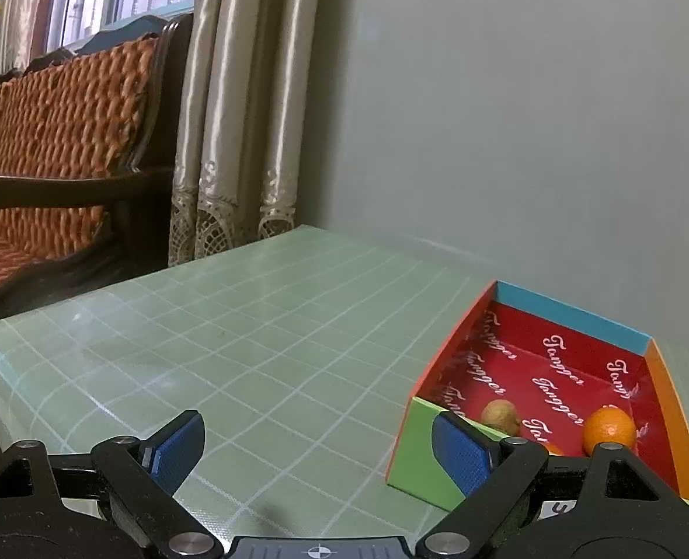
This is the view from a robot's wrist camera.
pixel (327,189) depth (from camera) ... 75.6cm
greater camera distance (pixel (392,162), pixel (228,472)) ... Pixel (392,162)
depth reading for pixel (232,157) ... 66.7cm
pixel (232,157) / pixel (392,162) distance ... 25.7cm
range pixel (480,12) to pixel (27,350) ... 71.4cm
